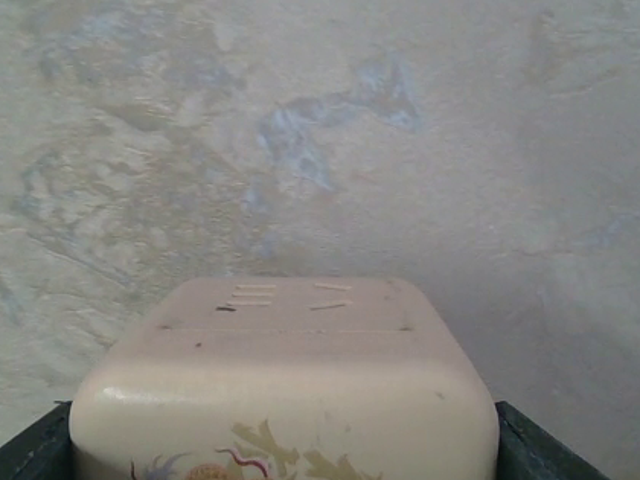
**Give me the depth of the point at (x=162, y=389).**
7.4 cm

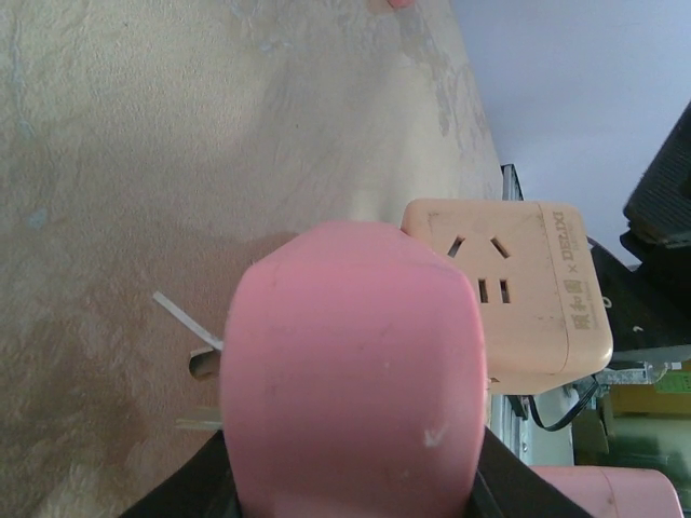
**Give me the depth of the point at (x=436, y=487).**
6.2 cm

